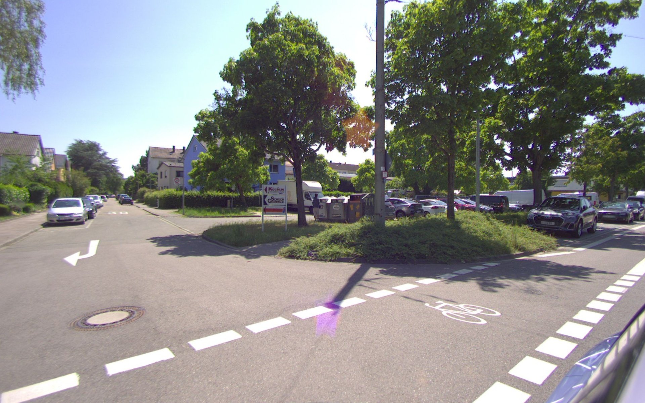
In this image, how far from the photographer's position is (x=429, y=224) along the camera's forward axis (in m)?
10.6

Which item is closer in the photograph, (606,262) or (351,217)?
(606,262)

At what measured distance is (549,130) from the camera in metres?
18.7

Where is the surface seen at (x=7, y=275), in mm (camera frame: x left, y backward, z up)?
(6179, -6639, -1501)

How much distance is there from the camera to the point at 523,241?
10.1 m

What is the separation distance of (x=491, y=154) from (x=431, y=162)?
3.66 m

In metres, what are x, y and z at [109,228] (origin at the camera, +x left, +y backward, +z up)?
(9.78, -15.63, -1.39)

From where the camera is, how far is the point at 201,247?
1038 cm

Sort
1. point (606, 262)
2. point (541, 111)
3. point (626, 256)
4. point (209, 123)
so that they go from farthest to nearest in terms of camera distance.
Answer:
point (541, 111), point (209, 123), point (626, 256), point (606, 262)

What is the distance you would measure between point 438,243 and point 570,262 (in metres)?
3.07

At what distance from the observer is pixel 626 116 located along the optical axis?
32.2 m

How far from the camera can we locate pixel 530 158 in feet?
72.4

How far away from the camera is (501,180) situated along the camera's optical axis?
230ft

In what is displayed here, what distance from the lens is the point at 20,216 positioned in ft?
69.8

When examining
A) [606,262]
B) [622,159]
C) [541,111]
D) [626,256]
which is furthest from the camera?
[622,159]

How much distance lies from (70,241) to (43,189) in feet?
77.9

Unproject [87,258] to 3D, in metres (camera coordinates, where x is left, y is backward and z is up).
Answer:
(5.86, -8.46, -1.49)

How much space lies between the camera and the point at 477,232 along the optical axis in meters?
10.3

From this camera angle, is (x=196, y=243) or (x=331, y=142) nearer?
(x=196, y=243)

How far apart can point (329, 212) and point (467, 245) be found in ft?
41.5

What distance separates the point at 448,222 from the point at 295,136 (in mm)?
10943

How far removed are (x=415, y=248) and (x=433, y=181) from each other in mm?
45365

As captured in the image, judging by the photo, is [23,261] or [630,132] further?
[630,132]
